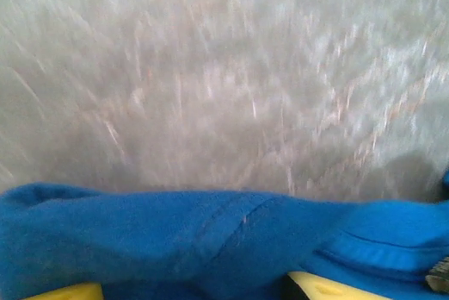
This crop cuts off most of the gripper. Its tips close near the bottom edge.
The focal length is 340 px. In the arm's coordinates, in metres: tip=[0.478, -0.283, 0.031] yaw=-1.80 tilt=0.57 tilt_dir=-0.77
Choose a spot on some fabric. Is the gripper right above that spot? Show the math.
Fabric: pixel (187, 265)
Where the gripper would land: (190, 289)
Gap right in the picture ≈ -0.002 m
Gap up in the picture ≈ 0.008 m
Picture right, in the arm's axes = (cos(yaw), sin(yaw)) = (cos(-1.80), sin(-1.80)) = (-0.227, -0.974)
Picture up, in the arm's axes = (-sin(yaw), cos(yaw)) = (0.974, -0.227)
Move = gap right * picture right + gap up * picture up = -0.002 * (-0.227, -0.974) + 0.008 * (0.974, -0.227) = (0.008, 0.000) m
Target = tip + move = (0.478, -0.283) + (0.008, 0.000) = (0.486, -0.283) m
Length of the move = sqrt(0.008^2 + 0.000^2) = 0.008 m
Lined up (within 0.02 m)? 0.008 < 0.02, so yes
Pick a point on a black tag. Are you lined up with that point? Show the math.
Black tag: pixel (445, 278)
Where the gripper would land: (190, 289)
Gap right in the picture ≈ 0.084 m
Gap up in the picture ≈ -0.003 m
Picture right, in the arm's axes = (cos(yaw), sin(yaw)) = (cos(-1.80), sin(-1.80)) = (-0.227, -0.974)
Picture up, in the arm's axes = (-sin(yaw), cos(yaw)) = (0.974, -0.227)
Move = gap right * picture right + gap up * picture up = 0.084 * (-0.227, -0.974) + (-0.003) * (0.974, -0.227) = (-0.022, -0.081) m
Target = tip + move = (0.478, -0.283) + (-0.022, -0.081) = (0.456, -0.364) m
Length of the move = sqrt((-0.022)^2 + (-0.081)^2) = 0.084 m
Lined up (within 0.02 m)? 0.084 >= 0.02, so no
